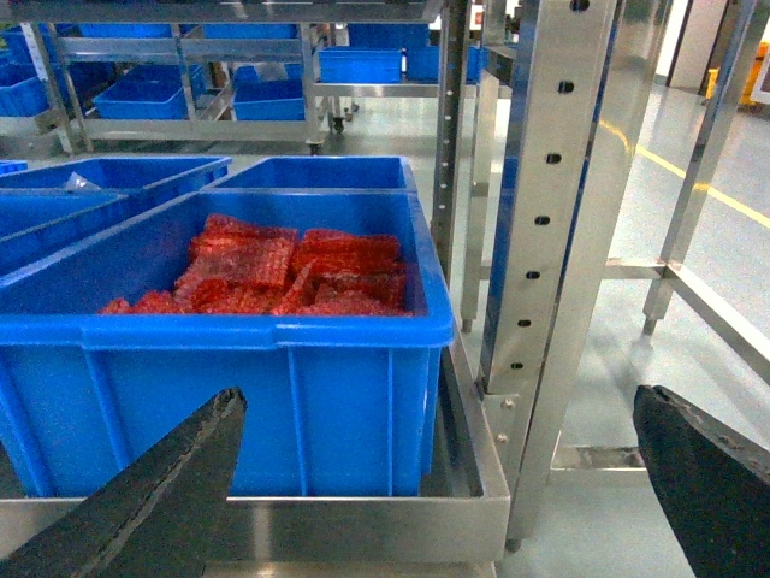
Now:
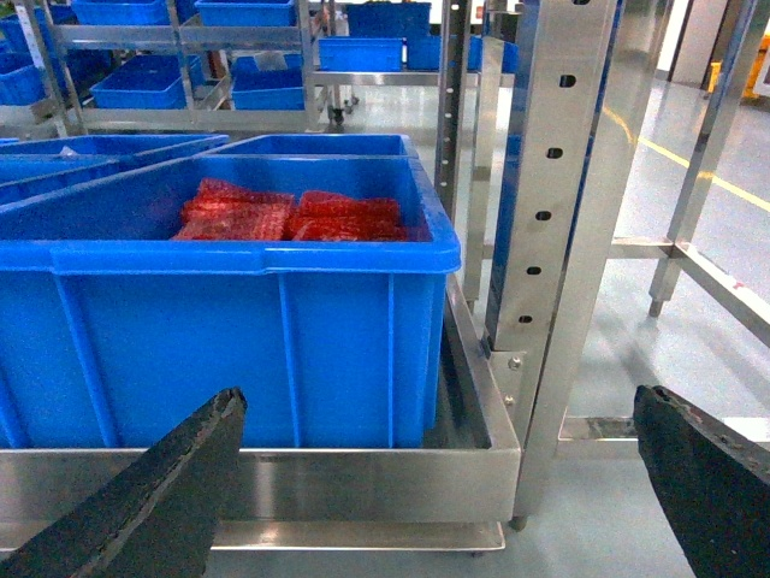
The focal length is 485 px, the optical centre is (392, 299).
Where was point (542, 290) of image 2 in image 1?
[532, 340]
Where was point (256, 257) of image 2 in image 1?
[268, 334]
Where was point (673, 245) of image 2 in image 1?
[665, 266]
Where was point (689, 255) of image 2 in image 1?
[681, 277]
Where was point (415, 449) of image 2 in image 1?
[413, 497]
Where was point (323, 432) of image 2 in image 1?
[327, 482]
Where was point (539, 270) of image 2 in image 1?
[529, 322]
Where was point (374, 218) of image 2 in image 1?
[374, 255]
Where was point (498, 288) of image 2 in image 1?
[491, 336]
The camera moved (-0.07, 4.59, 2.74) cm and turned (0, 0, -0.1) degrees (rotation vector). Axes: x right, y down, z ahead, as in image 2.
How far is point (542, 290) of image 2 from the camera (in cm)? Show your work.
In image 1: (532, 340)
Lens distortion: small
With the camera's turn undone = (532, 340) rotated by (0, 0, 0.1) degrees = (532, 340)
Disparity in y = 340 − 290 = 50 px
Pixels from centre = 340 − 299 = 41 px
Depth = (focal length × move down − pixels from centre × move ahead) ÷ disparity = (485 × 4.59 − 41 × 2.74) ÷ 50 = (2226.15 − 112.34) ÷ 50 = 2113.81 ÷ 50 = 42.3 cm
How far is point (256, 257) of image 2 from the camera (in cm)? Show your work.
In image 1: (268, 334)
Lens distortion: small
With the camera's turn undone = (268, 334) rotated by (0, 0, 0.1) degrees = (268, 334)
Disparity in y = 334 − 257 = 77 px
Pixels from centre = 334 − 299 = 35 px
Depth = (focal length × move down − pixels from centre × move ahead) ÷ disparity = (485 × 4.59 − 35 × 2.74) ÷ 77 = (2226.15 − 95.9) ÷ 77 = 2130.25 ÷ 77 = 27.7 cm
